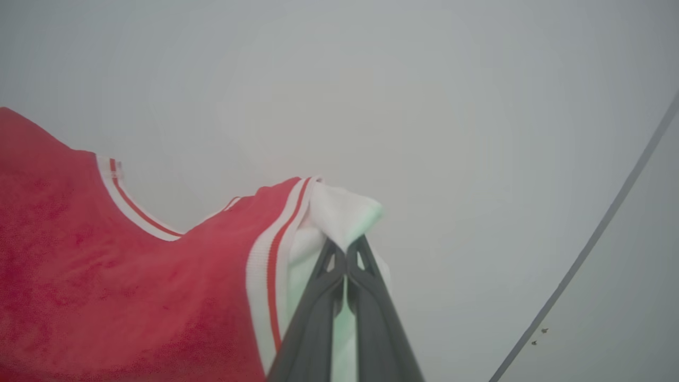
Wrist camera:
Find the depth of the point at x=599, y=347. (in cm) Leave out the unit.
48.3

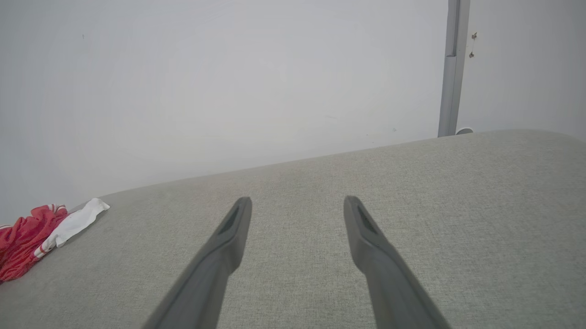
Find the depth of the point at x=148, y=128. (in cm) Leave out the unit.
59.4

